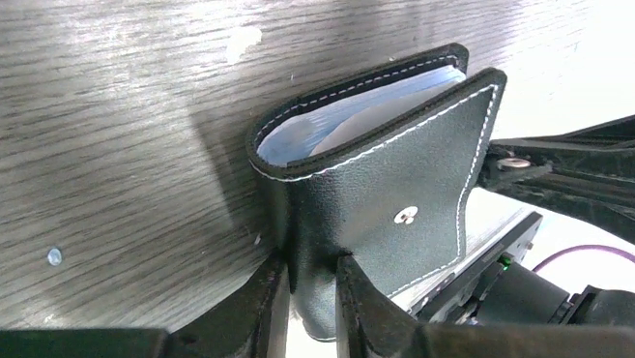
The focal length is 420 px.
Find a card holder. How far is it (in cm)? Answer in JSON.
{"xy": [364, 194], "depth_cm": 11.5}
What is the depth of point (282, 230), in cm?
12.0
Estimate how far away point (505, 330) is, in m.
0.034
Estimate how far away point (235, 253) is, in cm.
13.3
